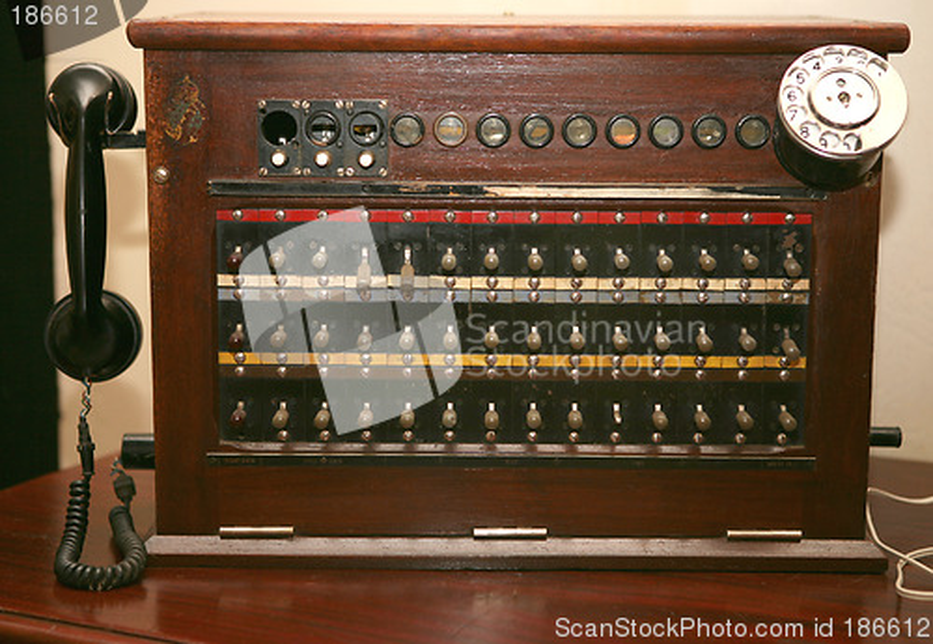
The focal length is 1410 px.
Point [611, 62] — depth? Reply in plain English.

Looks like 933mm.

distance camera the coiled telephone cord
Reply in plain English.

Approximately 959mm.

Distance between the polished wooden base seen at [521, 553] and the coiled telephone cord seen at [81, 523] please
Reply in plain English.

Around 301mm, point to point.

Give the depth of the polished wooden base relative to the camera. Reply in plain English.

That's 958mm.

What's the camera's distance to point [409, 213]? Reply in plain English.

About 948mm from the camera.

Please compute the straight-line distance between the antique telephone switchboard seen at [515, 292] and point [640, 538]. Reply in plain English.

Roughly 191mm in a straight line.

Distance from point [256, 462] to point [611, 62]? Reply in plain English.

It's about 361mm.

